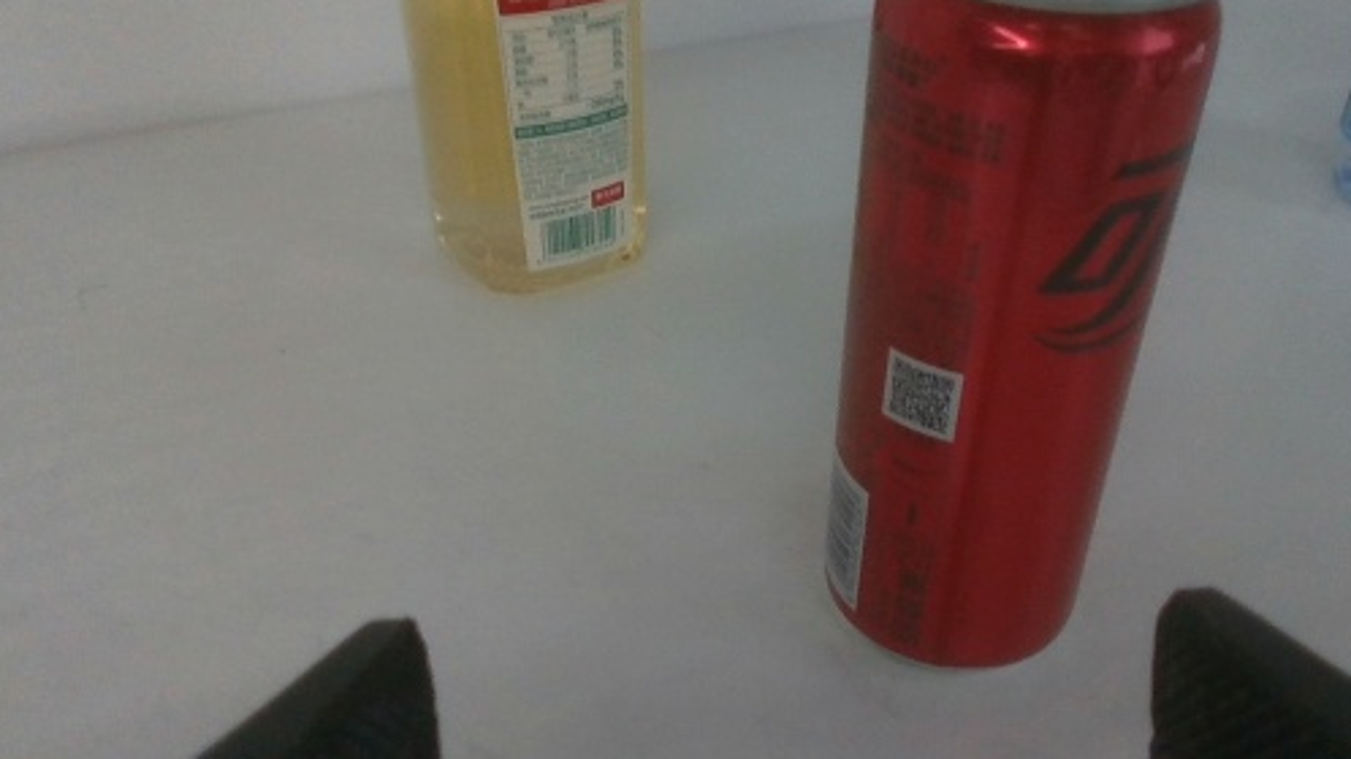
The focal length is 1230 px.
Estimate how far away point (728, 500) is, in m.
0.312
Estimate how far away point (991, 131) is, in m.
0.186
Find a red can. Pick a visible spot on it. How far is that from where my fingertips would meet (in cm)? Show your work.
Where the fingertips would meet: at (803, 701), depth ≈ 11.9 cm
Red can: at (1048, 12), depth ≈ 17.7 cm
Ahead = object depth - fingertip depth = 17.7 - 11.9 = 5.8 cm
Right of the fingertips ≈ 3.7 cm
Down from the fingertips ≈ -8.4 cm
Distance = √(ahead² + right² + down²) = √(5.8² + 3.7² + (-8.4)²) = 10.9 cm
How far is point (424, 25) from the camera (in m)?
0.347
